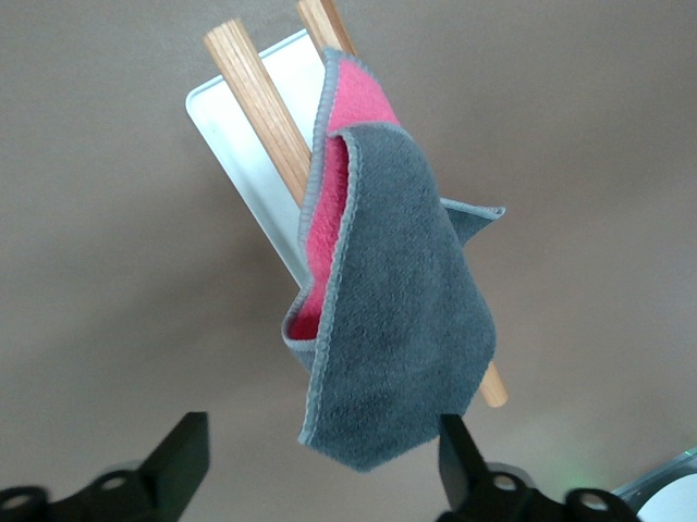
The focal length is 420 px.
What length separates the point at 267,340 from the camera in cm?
31.8

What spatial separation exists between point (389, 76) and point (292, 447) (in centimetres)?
29.9

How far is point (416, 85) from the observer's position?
11.24 inches

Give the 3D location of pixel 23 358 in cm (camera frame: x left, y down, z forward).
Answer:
(21.8, 6.2, 27.8)

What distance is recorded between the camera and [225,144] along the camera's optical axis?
0.858 feet

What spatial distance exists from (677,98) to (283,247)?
339mm

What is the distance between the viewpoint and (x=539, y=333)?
384mm

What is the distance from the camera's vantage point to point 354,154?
15.1 cm

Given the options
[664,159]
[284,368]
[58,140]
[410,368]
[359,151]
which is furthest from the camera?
[664,159]

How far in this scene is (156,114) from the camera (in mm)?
252

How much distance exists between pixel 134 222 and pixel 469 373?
222mm

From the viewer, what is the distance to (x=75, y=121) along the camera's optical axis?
243mm

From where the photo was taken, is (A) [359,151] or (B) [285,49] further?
(B) [285,49]

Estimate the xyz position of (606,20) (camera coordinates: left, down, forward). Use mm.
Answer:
(-184, -179, 304)

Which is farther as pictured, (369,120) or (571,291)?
(571,291)

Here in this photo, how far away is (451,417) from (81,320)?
0.254m

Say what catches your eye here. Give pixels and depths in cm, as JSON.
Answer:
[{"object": "cloth", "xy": [403, 315], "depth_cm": 17.6}]

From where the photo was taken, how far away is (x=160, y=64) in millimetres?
245
